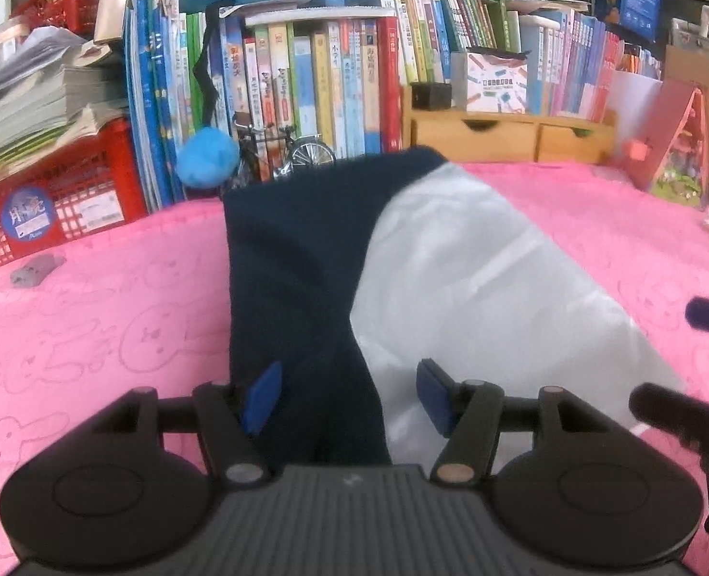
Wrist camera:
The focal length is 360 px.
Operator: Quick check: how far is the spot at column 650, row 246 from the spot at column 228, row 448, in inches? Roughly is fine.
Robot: ~19 inches
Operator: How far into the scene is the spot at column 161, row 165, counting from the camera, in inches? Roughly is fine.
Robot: ~15 inches
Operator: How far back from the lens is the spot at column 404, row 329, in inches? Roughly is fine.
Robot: ~7 inches
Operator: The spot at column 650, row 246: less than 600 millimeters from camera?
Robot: yes
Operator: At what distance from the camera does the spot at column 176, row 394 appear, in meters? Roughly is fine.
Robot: ~0.19 meters
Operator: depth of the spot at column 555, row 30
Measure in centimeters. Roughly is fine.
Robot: ~42 centimeters
